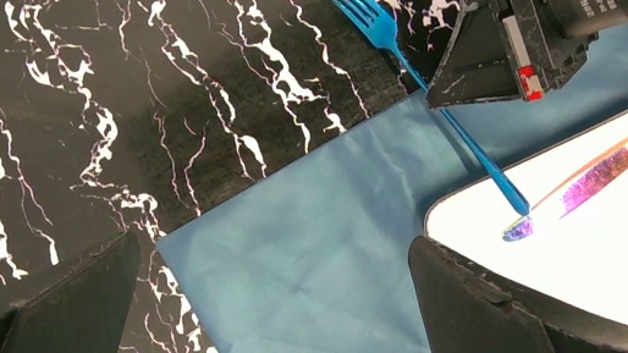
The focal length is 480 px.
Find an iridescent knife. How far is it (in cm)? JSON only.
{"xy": [627, 152], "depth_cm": 34.2}
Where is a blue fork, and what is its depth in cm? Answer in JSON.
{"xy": [364, 11], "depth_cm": 37.3}
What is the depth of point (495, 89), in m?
0.30
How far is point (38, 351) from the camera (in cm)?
8.9
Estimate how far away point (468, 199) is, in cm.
35.4
